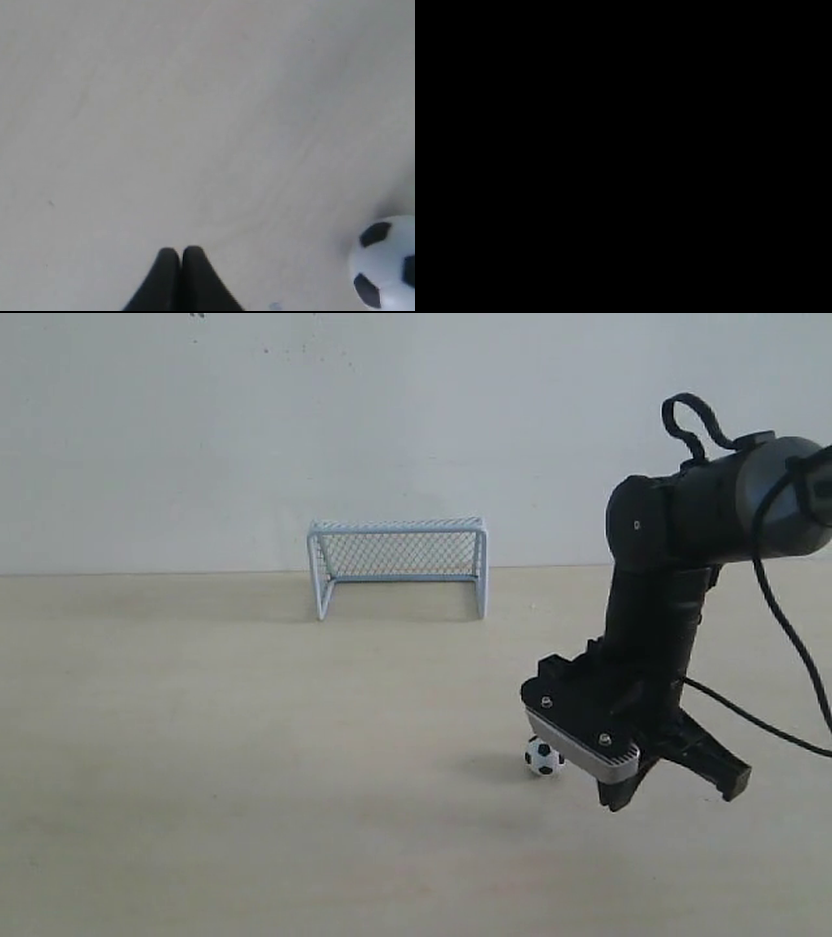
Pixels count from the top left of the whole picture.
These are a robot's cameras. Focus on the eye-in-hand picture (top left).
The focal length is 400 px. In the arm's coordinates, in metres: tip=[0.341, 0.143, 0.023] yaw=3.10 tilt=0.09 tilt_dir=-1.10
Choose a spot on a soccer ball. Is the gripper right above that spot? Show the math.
Soccer ball: at (402, 273)
Where the gripper would land: (185, 232)
Offset right in the picture ≈ 0.063 m
Offset up in the picture ≈ 0.005 m, after correcting for the viewing angle (in raw pixels, the point is below the landing spot)
Picture right, in the arm's axes = (cos(yaw), sin(yaw)) = (cos(3.10), sin(3.10)) = (-0.999, 0.042)
Picture up, in the arm's axes = (-sin(yaw), cos(yaw)) = (-0.042, -0.999)
Move = offset right × picture right + offset up × picture up = 0.063 × (-0.999, 0.042) + 0.005 × (-0.042, -0.999) = (-0.063, -0.002) m
Goal = tip + move = (0.341, 0.143) + (-0.063, -0.002) = (0.278, 0.141) m
Distance to move = √((-0.063)² + (-0.002)²) = 0.063 m
Lined up (within 0.02 m)? 0.063 ≥ 0.02, so no
